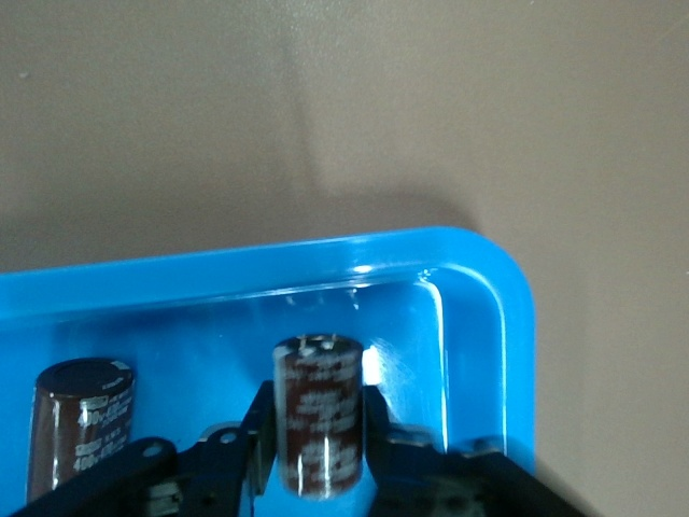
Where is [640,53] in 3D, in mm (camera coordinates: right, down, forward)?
(114, -82, 161)

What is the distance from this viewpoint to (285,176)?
15.6cm

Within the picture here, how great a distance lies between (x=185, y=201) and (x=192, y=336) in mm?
51

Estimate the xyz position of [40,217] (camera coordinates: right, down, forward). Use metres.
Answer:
(-0.111, -0.017, 0.149)

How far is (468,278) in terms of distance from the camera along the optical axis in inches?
5.47

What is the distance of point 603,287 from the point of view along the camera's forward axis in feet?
0.590

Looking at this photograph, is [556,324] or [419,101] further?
[556,324]

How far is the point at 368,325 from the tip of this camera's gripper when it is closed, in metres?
0.042

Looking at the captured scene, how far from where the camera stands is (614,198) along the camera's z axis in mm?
172

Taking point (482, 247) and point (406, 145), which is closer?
point (482, 247)

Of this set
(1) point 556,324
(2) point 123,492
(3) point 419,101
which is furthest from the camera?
(1) point 556,324

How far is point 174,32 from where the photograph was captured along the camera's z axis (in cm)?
14.2

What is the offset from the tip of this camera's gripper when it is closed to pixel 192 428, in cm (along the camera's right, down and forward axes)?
(-5.2, 0.4, 0.3)

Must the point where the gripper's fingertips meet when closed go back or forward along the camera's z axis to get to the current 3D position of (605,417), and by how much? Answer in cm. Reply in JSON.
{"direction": "forward", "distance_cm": 2.9}

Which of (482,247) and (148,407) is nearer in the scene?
(482,247)

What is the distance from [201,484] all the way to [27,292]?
8.0 cm

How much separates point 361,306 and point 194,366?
0.069 metres

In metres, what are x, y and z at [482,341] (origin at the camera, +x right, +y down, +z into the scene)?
(0.050, 0.029, 0.154)

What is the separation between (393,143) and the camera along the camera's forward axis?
158mm

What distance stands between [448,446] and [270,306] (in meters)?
0.099

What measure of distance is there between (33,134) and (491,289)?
165 mm

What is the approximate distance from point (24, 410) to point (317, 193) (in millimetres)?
140

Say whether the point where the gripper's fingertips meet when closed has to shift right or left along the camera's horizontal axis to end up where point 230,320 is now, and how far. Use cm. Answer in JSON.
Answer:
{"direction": "left", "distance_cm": 3.5}

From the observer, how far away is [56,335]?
15.5 centimetres

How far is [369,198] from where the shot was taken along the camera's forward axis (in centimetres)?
16.1

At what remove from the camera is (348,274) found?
0.130 metres

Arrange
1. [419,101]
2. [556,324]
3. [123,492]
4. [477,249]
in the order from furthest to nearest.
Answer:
[556,324], [419,101], [477,249], [123,492]
